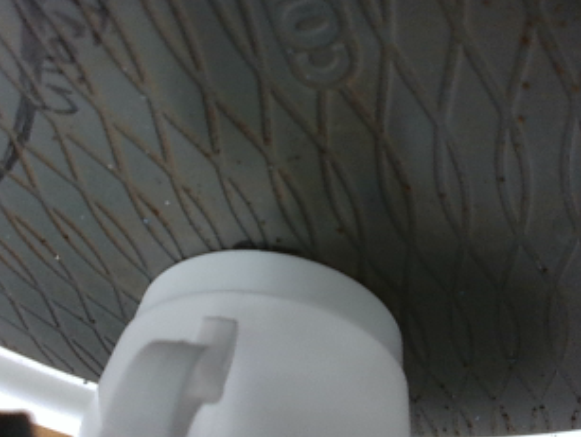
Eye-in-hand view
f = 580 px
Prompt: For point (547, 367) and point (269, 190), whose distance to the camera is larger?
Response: Point (547, 367) is further away.

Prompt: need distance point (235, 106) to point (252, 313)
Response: Around 3.9 centimeters.

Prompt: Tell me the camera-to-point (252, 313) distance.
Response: I'd say 10.9 centimeters.

